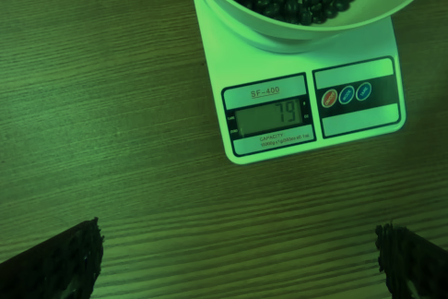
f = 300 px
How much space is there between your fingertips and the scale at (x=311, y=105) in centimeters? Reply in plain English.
It measures 16.1 cm.
